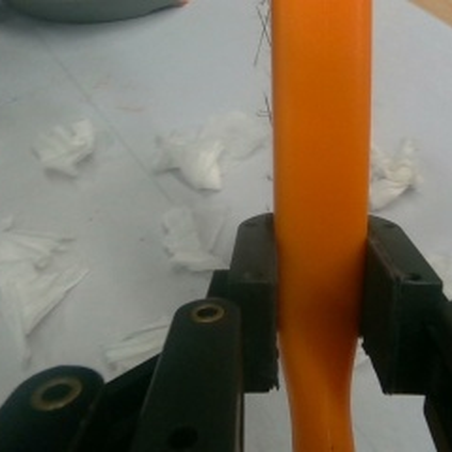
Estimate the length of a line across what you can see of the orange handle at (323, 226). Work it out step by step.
Physical span ≈ 2.0 cm
Endpoints: (275, 226), (366, 226)
Apparent span = 366 − 275 = 91 px
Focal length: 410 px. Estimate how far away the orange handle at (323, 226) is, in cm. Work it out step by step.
Distance = focal length × physical span / apparent span = 410 × 2.0 / 91 = 9.0 cm
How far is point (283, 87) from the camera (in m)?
0.086
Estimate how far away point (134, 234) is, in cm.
24.1
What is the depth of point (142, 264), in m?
0.231
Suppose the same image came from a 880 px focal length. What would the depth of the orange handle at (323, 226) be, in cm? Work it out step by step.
Distance = focal length × physical span / apparent span = 880 × 2.0 / 91 = 19.3 cm
